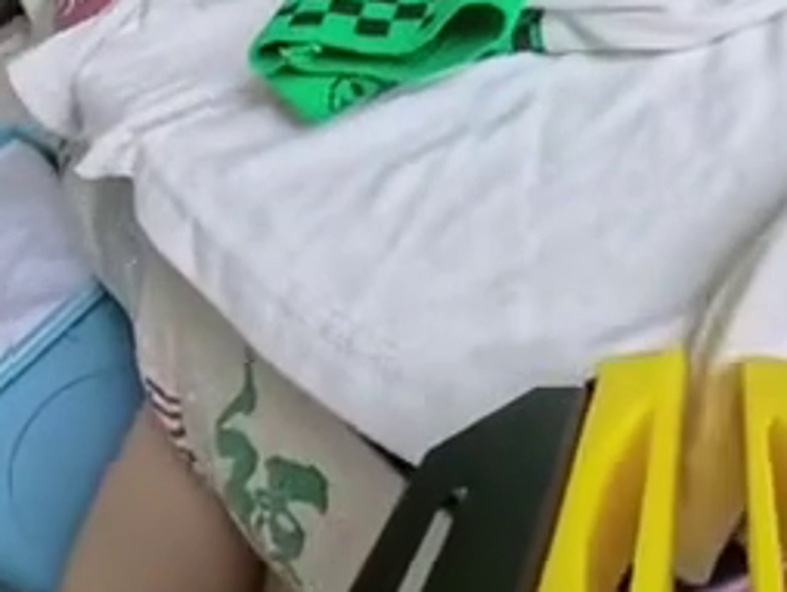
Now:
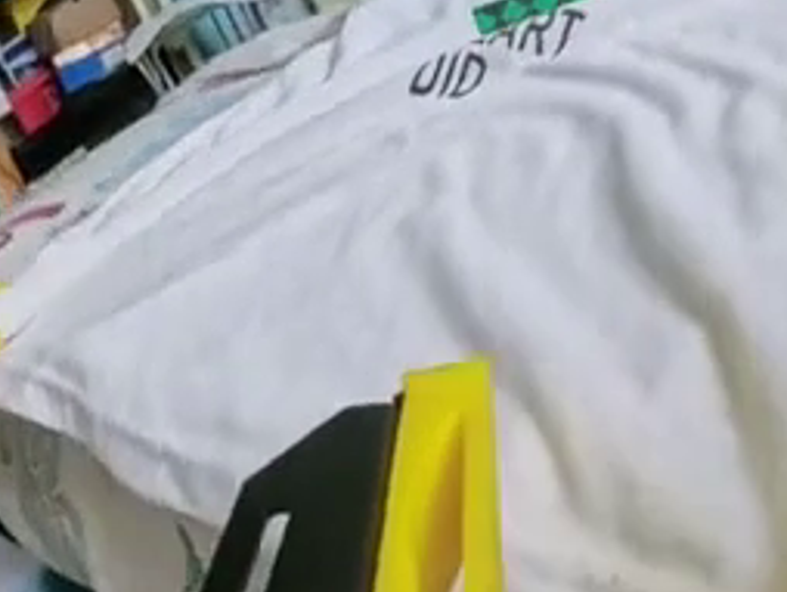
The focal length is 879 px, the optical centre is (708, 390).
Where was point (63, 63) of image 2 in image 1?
out of view
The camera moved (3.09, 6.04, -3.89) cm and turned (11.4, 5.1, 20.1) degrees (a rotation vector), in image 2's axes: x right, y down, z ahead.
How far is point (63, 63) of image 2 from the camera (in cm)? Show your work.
In image 1: out of view, so can't triangulate
Depth by eye ≈ 212.3 cm
